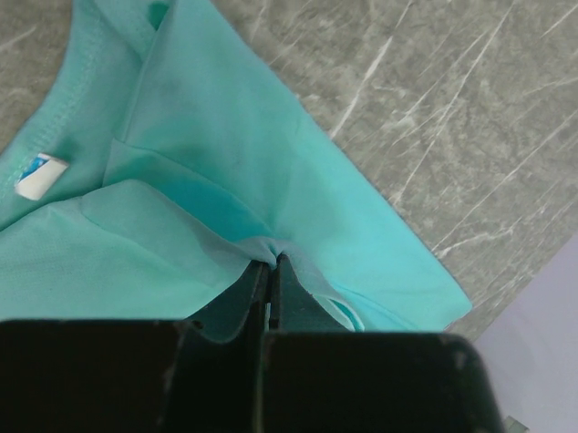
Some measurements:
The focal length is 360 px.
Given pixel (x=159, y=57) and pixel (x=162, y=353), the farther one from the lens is pixel (x=159, y=57).
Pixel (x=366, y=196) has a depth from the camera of 30.9 cm.
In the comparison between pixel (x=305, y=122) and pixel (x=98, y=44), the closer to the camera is pixel (x=98, y=44).
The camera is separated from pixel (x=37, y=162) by 17.3 cm.
